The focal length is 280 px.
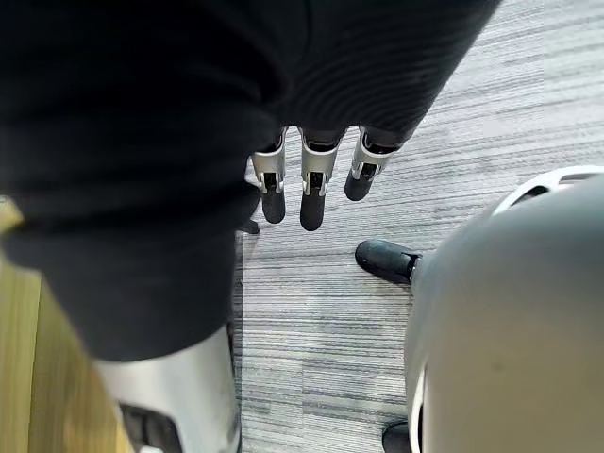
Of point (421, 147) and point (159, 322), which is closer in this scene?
point (159, 322)

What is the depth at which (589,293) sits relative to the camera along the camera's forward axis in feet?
0.249

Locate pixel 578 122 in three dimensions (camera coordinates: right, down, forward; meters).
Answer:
(0.456, -0.181, 0.449)

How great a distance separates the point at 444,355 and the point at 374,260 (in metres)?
0.418

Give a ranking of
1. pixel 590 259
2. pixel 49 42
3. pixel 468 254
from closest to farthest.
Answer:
pixel 49 42, pixel 590 259, pixel 468 254

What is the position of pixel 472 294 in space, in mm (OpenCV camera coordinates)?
(65, 22, 104)

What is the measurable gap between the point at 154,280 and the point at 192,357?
1.9 centimetres

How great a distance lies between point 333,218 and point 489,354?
49.1cm

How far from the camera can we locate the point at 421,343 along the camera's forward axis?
12.7cm

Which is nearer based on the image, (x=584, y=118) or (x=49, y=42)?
(x=49, y=42)

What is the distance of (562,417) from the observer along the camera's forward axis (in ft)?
0.240

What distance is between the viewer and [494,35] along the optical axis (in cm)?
51.3

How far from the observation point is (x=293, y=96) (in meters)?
0.061

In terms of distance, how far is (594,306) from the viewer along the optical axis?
7.4 cm

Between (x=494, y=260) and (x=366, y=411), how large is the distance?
51.8cm

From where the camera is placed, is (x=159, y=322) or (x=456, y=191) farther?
(x=456, y=191)

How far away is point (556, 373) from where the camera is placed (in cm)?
7.7

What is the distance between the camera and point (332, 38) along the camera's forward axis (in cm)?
5.0

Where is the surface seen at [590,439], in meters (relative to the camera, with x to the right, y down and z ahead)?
(0.073, 0.050, 0.067)

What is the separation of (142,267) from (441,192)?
55.3 centimetres

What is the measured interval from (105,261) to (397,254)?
50.6 cm

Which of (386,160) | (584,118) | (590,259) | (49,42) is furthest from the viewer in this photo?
(584,118)

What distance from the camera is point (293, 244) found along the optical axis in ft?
1.980
